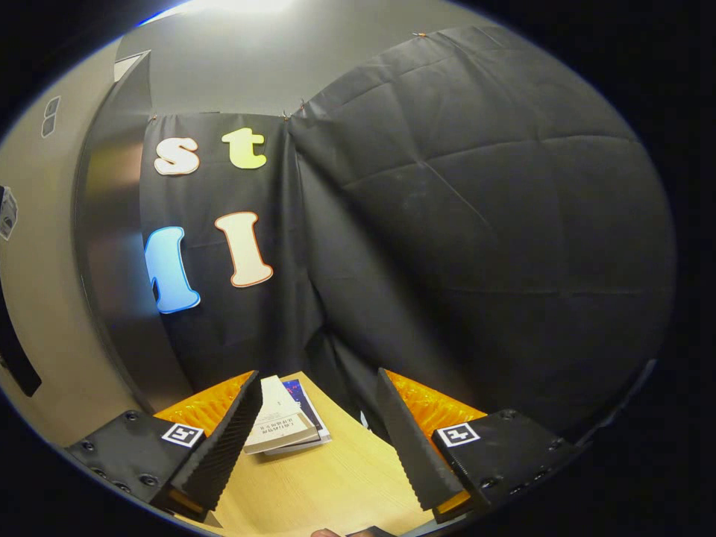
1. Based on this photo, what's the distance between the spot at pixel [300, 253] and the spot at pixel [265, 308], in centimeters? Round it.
~30 centimeters
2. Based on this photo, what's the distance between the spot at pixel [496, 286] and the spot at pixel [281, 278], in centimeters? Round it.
~77 centimeters
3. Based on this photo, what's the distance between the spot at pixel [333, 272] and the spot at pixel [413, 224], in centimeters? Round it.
~38 centimeters
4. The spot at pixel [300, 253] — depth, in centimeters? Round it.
~97 centimeters
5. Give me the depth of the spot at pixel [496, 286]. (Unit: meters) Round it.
~0.51 meters
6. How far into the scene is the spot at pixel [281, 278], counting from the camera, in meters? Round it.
~0.92 meters
